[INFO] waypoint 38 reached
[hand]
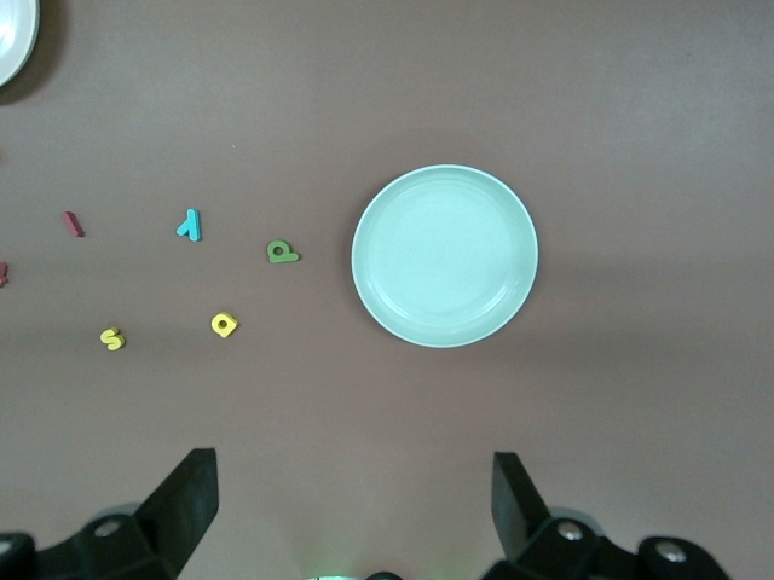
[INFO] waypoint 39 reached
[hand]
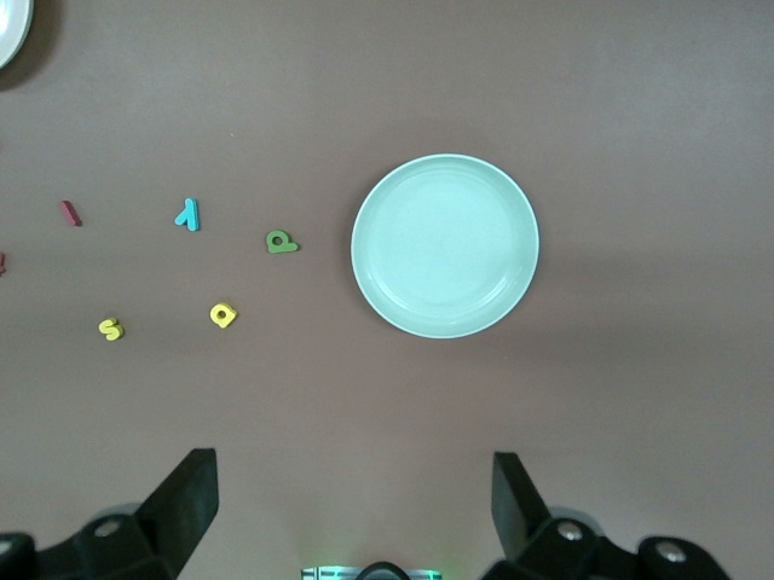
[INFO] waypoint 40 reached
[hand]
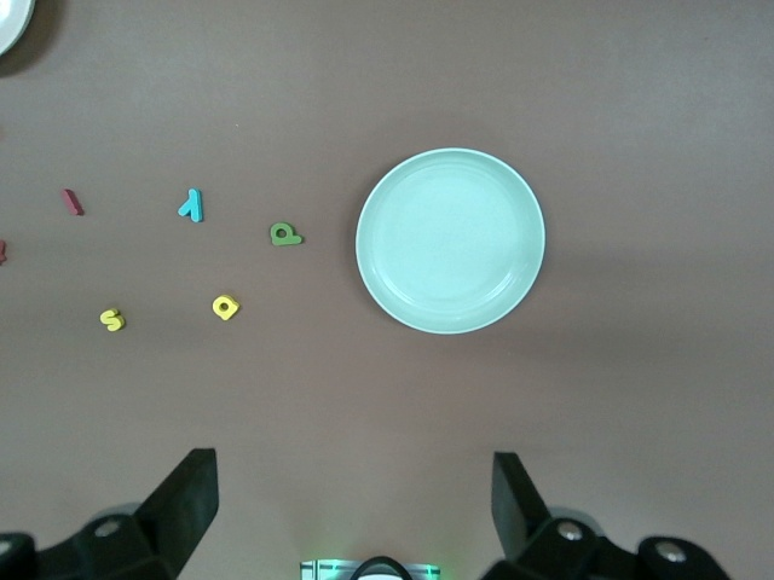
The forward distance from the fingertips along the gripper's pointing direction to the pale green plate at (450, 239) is 0.36 m.
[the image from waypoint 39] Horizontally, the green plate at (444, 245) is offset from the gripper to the right.
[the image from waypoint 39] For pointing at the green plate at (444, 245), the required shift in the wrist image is up.
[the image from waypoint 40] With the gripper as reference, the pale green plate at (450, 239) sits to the right.
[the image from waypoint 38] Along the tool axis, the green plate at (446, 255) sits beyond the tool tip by 0.36 m.
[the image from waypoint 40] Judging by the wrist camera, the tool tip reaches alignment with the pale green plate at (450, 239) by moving up.
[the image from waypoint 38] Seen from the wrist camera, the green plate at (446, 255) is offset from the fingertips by 0.08 m to the right.
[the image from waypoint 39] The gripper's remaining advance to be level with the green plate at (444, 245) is 0.36 m.
